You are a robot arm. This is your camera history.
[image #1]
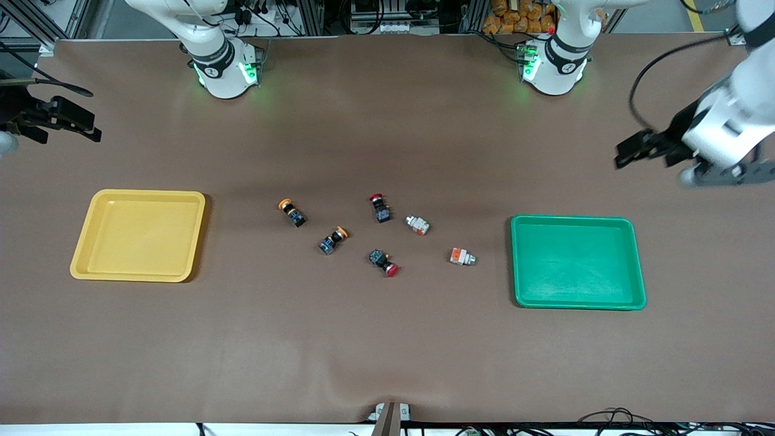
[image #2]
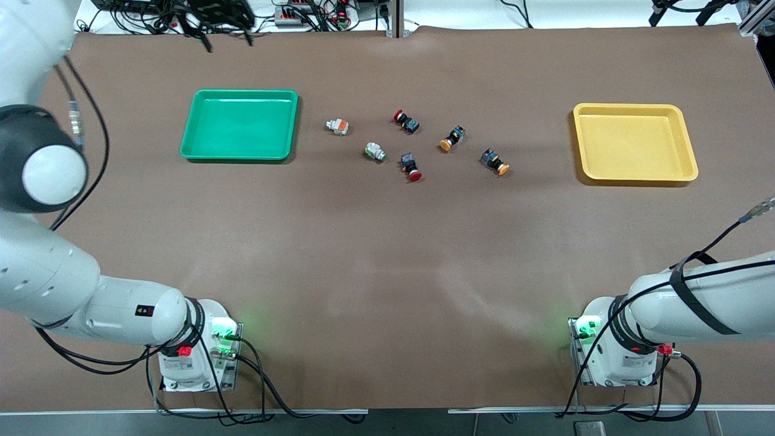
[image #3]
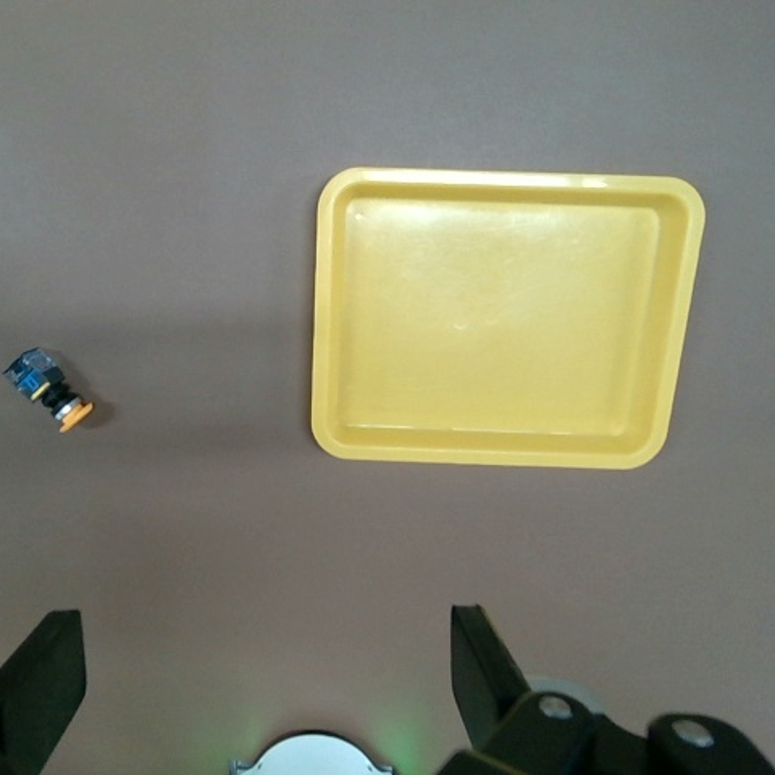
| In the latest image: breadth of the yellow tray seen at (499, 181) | 13.3 in |
